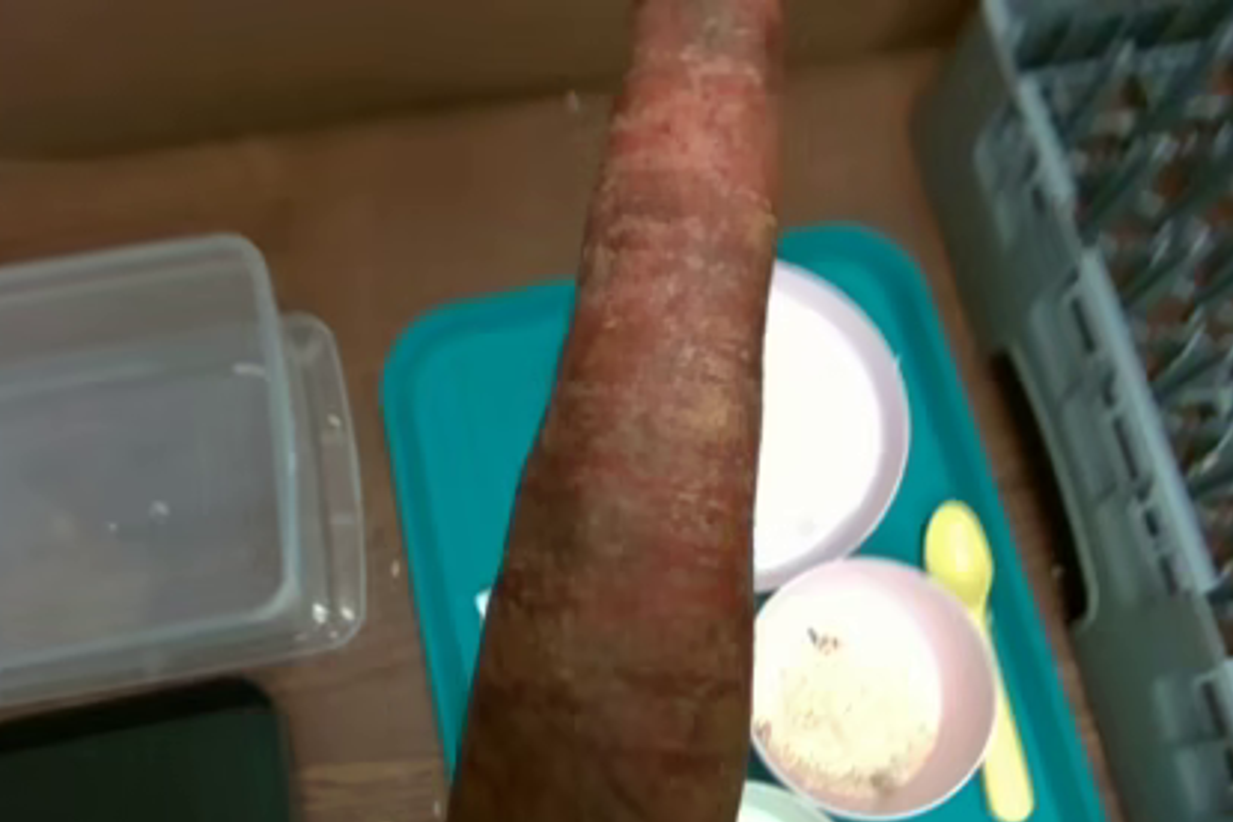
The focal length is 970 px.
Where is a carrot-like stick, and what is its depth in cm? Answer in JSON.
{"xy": [606, 740], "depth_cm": 7.7}
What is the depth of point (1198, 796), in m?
0.421
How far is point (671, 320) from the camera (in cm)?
9.0
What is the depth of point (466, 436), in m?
0.524
